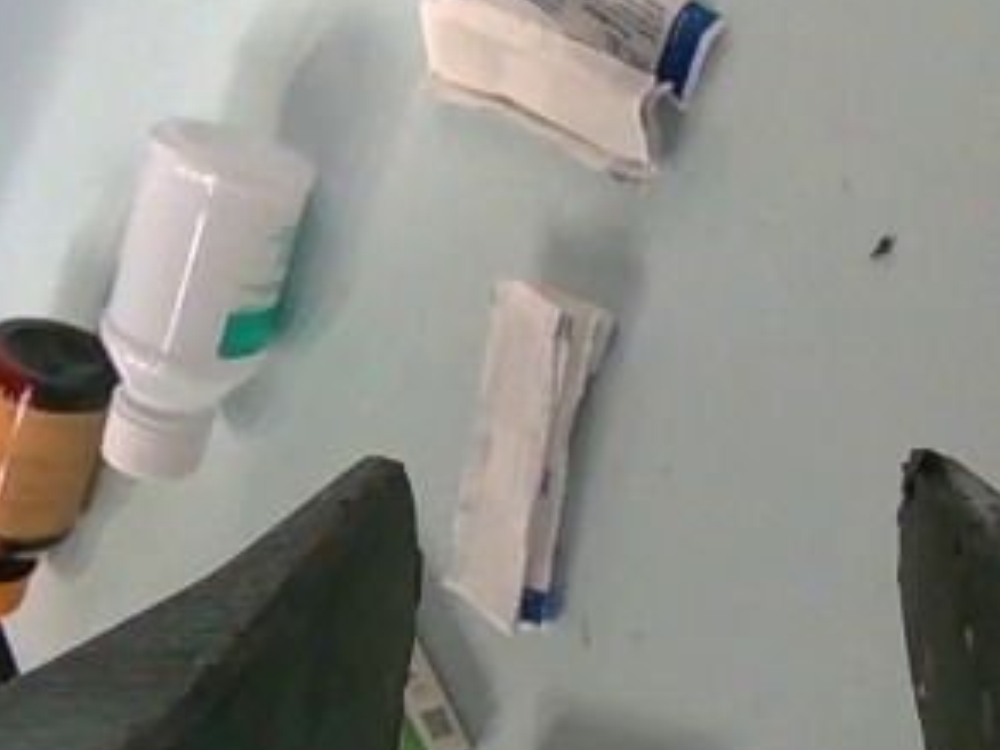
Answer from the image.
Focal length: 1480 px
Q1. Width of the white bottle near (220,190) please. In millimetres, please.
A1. 44 millimetres or so.

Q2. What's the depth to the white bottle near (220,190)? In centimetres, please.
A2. About 39.2 centimetres from the camera.

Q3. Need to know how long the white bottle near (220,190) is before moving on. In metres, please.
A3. My estimate is 0.104 metres.

